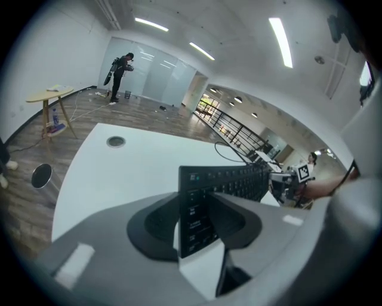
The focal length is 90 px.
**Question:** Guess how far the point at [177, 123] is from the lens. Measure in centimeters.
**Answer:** Roughly 277.0 centimeters

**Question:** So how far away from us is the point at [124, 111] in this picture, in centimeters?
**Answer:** Roughly 190.3 centimeters

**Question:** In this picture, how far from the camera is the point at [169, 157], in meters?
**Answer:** Roughly 0.328 meters

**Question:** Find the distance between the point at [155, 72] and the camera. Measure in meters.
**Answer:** Roughly 3.172 meters

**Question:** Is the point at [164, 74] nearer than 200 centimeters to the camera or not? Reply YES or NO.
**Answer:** NO

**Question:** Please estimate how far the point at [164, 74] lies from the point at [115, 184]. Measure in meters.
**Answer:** Roughly 4.970 meters

